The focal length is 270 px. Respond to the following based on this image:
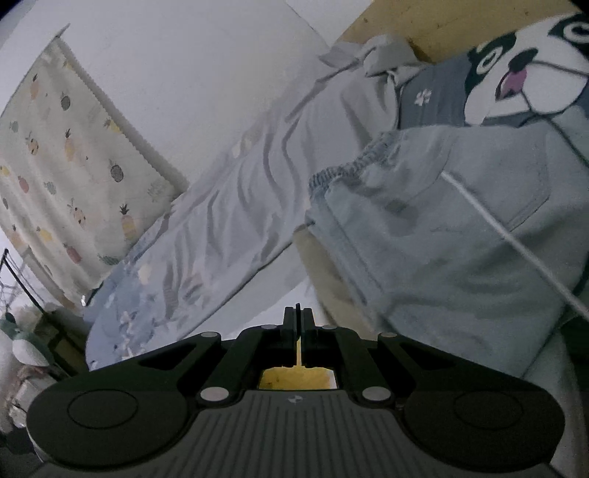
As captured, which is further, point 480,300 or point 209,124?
point 209,124

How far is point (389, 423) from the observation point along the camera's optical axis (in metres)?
0.045

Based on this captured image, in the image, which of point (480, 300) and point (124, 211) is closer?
point (480, 300)

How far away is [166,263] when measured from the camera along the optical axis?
853mm

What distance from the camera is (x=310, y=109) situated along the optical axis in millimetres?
775

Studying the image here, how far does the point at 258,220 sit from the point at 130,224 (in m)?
0.856

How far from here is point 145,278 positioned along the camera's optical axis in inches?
34.76

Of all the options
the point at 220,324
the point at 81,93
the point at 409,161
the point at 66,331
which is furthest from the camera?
the point at 66,331

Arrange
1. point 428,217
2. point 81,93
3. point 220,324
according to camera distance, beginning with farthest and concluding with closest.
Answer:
1. point 81,93
2. point 220,324
3. point 428,217

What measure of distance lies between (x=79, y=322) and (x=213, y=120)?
4.697 ft

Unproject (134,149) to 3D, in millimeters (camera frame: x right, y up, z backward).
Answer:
(-783, 488, -1126)

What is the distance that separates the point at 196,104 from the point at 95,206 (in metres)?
0.739

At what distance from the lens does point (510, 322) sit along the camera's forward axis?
4.85 inches

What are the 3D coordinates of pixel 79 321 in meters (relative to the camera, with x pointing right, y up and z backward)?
(-1.336, -0.449, -1.282)

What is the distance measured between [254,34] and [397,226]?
4.435ft

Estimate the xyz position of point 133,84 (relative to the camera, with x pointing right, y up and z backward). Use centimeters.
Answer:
(-81.4, 83.5, -103.0)

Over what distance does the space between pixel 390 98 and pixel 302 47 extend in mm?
822

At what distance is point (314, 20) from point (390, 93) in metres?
0.824

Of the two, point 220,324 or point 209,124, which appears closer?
point 220,324

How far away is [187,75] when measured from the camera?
107.4cm

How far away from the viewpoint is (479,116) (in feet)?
1.032

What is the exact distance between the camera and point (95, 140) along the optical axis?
1.065m

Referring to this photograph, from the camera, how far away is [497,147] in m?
0.210
